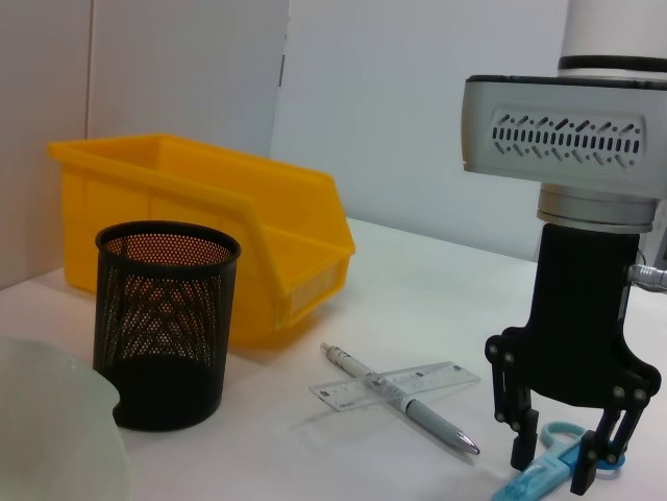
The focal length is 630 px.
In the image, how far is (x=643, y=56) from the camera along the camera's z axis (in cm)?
25.7

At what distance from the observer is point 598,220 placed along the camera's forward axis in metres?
0.27

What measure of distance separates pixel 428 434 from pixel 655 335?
361 mm

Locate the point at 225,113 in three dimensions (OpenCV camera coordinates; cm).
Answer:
(-12.4, -17.2, 78.7)

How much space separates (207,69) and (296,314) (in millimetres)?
370

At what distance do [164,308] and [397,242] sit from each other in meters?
0.51

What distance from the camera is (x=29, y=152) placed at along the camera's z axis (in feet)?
1.67

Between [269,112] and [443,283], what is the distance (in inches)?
14.63

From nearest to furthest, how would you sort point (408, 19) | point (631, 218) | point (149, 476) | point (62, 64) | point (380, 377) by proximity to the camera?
point (631, 218)
point (149, 476)
point (380, 377)
point (62, 64)
point (408, 19)

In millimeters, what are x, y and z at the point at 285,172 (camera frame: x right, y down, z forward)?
(-37, -71, 565)

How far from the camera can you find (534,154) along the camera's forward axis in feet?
0.89

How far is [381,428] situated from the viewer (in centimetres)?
41.3

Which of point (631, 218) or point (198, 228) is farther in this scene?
point (198, 228)

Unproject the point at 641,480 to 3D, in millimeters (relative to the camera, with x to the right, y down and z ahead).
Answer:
(199, 144, 404)

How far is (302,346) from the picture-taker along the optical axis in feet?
1.66

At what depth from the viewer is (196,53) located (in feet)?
2.27

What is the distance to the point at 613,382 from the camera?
0.957 feet

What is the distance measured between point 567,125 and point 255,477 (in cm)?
23.9

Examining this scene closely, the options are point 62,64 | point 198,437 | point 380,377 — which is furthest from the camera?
point 62,64

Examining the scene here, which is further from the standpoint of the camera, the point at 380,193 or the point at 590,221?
the point at 380,193

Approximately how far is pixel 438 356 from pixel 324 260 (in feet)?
0.41

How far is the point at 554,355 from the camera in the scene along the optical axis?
299 millimetres
